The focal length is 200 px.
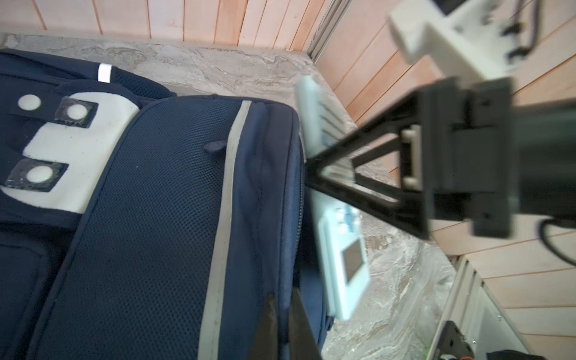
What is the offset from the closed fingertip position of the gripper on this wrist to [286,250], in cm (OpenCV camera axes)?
(0.3, -2.1, 0.2)

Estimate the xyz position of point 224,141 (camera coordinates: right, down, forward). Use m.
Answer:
(-0.048, -0.033, 0.167)

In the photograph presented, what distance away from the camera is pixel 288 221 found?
0.105 m

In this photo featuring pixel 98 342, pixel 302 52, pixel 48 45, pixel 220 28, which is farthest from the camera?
pixel 302 52

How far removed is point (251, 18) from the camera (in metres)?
0.491

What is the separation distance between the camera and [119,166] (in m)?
0.162

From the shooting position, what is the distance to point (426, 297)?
1.374ft

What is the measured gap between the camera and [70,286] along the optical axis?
0.126 meters

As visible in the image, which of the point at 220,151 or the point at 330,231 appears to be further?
the point at 220,151

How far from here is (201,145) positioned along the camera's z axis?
6.71 inches

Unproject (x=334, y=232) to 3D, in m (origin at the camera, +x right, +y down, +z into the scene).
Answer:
(0.035, 0.030, 0.138)

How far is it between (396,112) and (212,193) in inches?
4.93

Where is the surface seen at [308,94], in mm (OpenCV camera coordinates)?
(19, -63, 148)

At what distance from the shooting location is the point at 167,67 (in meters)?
0.368

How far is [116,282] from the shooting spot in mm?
124

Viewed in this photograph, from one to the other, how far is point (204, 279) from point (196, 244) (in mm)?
22

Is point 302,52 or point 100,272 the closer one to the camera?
point 100,272

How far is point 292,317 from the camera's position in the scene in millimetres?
74

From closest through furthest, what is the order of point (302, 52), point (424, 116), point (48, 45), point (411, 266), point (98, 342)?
point (424, 116) → point (98, 342) → point (48, 45) → point (411, 266) → point (302, 52)

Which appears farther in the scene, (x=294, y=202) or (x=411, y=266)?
(x=411, y=266)

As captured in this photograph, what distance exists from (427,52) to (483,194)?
0.329 ft

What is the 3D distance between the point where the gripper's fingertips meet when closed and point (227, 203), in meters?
0.074

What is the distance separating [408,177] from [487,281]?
698 mm

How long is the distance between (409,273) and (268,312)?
46.5 cm

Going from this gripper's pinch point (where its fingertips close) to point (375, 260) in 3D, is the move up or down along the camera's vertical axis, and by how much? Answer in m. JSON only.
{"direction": "down", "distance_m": 0.088}

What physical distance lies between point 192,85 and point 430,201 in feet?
1.352

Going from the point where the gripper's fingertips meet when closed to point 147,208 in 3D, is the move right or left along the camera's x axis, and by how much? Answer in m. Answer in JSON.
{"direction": "left", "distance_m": 0.096}
